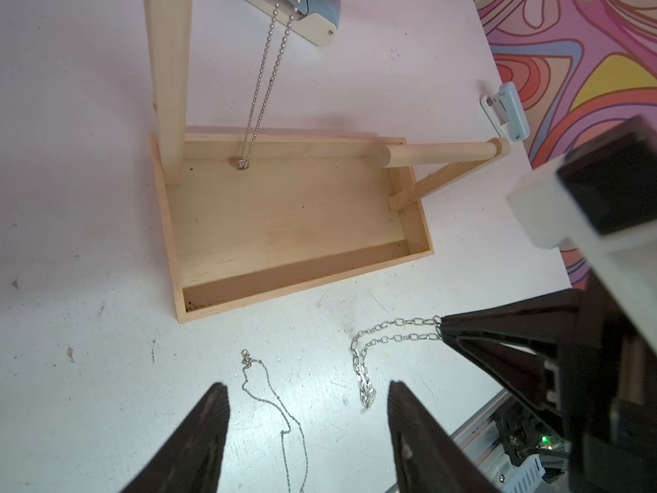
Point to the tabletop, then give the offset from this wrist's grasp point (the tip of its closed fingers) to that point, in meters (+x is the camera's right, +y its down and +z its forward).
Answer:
[39,214], offset (-0.222, -0.073, 0.104)

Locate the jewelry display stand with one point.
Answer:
(295, 280)

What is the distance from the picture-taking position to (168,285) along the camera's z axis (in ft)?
0.78

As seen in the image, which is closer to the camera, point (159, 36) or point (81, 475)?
point (159, 36)

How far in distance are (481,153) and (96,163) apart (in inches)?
13.39

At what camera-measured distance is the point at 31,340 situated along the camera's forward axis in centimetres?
18.6

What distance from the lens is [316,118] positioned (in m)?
0.36

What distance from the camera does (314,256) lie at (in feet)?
1.04

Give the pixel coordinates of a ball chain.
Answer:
(265, 101)

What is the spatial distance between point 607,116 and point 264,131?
65.4 cm

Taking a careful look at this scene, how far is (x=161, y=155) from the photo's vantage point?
0.660ft

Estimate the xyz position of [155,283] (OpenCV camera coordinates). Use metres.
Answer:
(-0.154, 0.030, 0.233)

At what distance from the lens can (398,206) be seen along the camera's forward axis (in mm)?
379

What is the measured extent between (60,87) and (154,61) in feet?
0.62

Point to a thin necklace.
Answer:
[286, 420]

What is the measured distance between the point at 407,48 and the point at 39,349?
60.0 cm

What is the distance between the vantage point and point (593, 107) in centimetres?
57.1

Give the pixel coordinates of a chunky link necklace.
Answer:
(359, 362)

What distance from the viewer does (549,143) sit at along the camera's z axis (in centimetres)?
64.0

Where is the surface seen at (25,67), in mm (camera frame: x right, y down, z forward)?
(-257, -142, 210)

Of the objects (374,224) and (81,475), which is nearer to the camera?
(81,475)

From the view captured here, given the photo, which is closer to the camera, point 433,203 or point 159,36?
point 159,36
